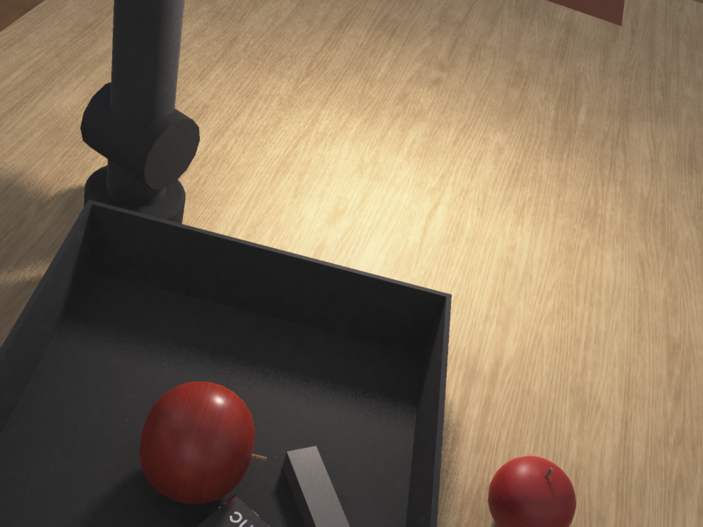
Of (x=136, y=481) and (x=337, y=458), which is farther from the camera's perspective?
(x=337, y=458)

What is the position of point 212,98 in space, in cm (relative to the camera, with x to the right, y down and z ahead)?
(-15.3, -18.2, 99.8)

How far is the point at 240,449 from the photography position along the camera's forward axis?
1.925 feet

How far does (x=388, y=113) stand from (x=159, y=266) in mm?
412

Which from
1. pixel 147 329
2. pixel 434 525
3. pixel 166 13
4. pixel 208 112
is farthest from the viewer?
pixel 208 112

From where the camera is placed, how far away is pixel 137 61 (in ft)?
2.254

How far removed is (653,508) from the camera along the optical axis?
0.715 meters

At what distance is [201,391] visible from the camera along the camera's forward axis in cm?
59.4

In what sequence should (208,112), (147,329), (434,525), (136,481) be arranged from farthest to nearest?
(208,112)
(147,329)
(136,481)
(434,525)

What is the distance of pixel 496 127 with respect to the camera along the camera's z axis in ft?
3.579

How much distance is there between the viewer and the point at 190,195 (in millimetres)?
867

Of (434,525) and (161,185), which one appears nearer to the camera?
(434,525)

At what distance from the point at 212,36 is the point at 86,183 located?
0.368 m

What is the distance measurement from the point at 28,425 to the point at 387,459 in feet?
0.861

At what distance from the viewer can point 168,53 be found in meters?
0.691

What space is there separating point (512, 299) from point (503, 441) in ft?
0.572

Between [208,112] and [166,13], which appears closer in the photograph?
[166,13]

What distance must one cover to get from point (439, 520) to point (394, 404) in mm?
105

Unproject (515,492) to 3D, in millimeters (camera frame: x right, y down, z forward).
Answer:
(115, 160, 633)

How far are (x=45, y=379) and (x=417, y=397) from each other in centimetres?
29.0

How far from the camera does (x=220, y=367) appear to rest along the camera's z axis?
0.715m

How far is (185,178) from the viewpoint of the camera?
34.80 inches

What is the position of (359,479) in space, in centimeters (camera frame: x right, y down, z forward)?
(0.6, 16.0, 66.7)
